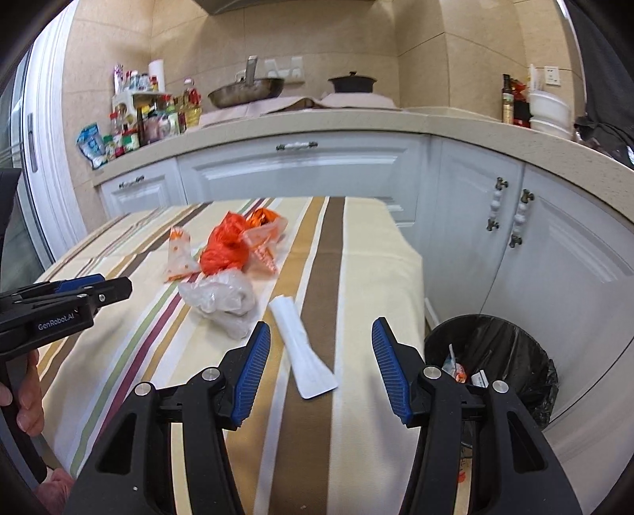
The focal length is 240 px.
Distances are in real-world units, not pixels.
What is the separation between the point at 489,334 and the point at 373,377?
0.384 m

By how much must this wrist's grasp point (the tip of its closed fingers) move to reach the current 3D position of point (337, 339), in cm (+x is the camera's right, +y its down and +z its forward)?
(1.1, 1.7, 4.6)

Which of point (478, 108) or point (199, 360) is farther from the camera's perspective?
point (478, 108)

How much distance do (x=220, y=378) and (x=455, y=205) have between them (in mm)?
686

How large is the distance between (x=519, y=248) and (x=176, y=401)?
53.7 centimetres

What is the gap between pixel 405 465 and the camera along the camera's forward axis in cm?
9.3

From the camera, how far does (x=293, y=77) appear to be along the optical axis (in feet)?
2.931

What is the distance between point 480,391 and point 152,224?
1.876 feet

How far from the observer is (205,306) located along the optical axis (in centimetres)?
15.4

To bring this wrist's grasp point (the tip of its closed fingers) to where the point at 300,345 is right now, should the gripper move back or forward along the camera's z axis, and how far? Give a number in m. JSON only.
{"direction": "forward", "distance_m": 0.030}

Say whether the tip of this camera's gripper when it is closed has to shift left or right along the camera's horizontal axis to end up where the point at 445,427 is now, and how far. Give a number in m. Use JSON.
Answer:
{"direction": "right", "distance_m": 0.034}

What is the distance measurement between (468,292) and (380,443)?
58.2 cm

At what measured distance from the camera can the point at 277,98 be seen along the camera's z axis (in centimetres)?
65.1

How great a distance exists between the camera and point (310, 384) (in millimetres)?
139

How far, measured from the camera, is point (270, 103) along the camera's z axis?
0.647 metres

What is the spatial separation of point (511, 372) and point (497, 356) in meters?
0.048

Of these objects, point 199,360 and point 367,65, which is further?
point 367,65

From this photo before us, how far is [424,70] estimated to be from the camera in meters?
0.694

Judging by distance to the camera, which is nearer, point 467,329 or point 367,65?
point 467,329

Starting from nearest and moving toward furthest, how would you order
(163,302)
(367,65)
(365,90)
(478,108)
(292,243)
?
(163,302) → (292,243) → (478,108) → (365,90) → (367,65)

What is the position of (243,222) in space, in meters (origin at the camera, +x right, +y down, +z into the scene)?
(-0.080, -0.047, 0.242)

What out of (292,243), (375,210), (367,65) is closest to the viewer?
(292,243)

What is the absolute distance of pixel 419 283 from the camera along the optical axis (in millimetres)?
237

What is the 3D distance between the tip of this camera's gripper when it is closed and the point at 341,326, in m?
0.059

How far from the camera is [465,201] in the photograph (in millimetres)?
529

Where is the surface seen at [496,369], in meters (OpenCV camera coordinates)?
(0.343, 0.199, 0.351)

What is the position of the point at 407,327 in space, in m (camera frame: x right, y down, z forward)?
(0.069, 0.047, 0.179)
